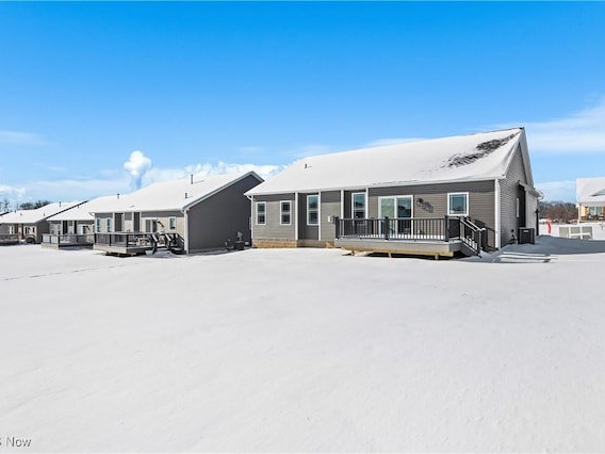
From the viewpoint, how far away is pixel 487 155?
15.3 metres

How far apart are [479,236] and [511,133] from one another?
6.37 metres

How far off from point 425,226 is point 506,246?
135 inches

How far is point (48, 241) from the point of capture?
28858 mm

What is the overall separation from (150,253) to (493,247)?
60.1 ft

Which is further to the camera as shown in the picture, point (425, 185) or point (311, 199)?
point (311, 199)

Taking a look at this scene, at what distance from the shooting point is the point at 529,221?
19.2 metres

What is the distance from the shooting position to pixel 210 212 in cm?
2294

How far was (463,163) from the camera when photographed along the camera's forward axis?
15284mm

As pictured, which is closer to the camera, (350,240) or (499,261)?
(499,261)

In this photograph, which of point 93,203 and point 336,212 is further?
point 93,203

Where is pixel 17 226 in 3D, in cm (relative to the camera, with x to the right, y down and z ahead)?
(-3135, -6, 4142)

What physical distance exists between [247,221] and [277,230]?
5.25m

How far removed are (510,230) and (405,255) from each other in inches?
207

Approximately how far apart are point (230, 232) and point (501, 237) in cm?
1583

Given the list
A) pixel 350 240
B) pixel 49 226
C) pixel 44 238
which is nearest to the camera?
pixel 350 240

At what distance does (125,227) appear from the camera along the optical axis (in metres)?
26.5

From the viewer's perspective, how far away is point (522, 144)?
1702 centimetres

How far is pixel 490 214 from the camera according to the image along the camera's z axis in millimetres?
13697

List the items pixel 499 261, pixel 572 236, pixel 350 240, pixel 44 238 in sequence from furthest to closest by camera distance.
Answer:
pixel 44 238
pixel 572 236
pixel 350 240
pixel 499 261

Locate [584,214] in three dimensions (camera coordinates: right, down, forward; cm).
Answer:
(3344, -145, 4296)

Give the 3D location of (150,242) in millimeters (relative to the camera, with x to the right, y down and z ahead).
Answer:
(-9122, 929, 22415)

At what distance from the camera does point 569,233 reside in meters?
21.9
